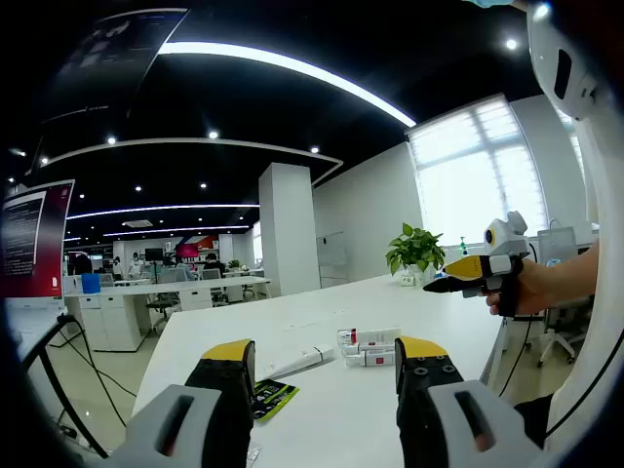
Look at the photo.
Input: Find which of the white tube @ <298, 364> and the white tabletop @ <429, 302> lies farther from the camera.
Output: white tabletop
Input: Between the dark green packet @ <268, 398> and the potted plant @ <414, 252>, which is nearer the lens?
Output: dark green packet
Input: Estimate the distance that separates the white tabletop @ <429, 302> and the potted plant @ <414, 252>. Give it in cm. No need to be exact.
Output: 35
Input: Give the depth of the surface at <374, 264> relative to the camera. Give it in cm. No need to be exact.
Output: 307
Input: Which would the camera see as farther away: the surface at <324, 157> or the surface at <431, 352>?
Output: surface at <324, 157>
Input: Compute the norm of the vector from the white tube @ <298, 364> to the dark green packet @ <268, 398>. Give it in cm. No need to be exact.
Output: 11
